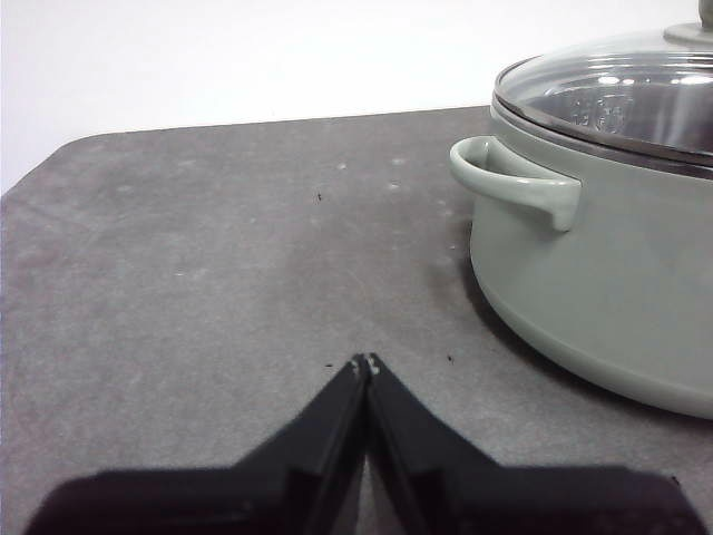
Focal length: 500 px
Camera-to-point at (188, 268) range? Around 40.8 cm
What's the camera-distance offset of the point at (398, 122) beyond the point at (661, 305)? Around 49.7 cm
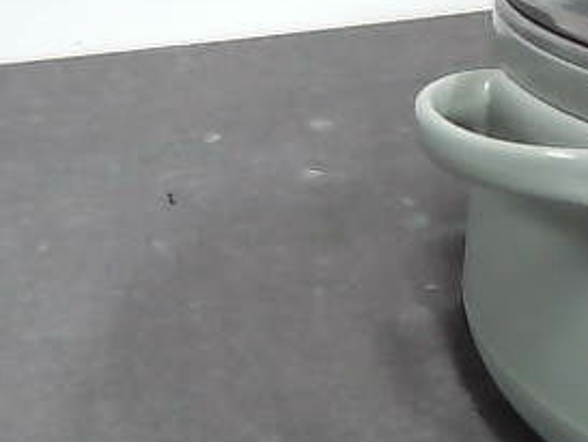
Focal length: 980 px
Camera-to-point at (225, 65) range? Around 71.4 cm
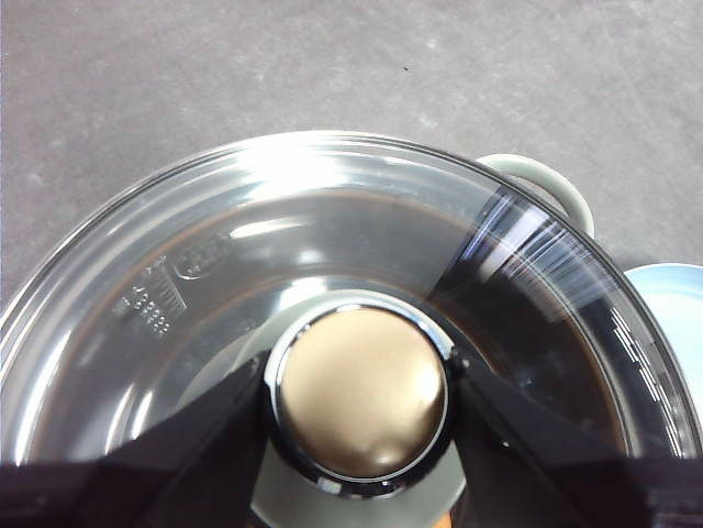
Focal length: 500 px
Camera-to-point at (165, 107) range? Around 38.7 cm
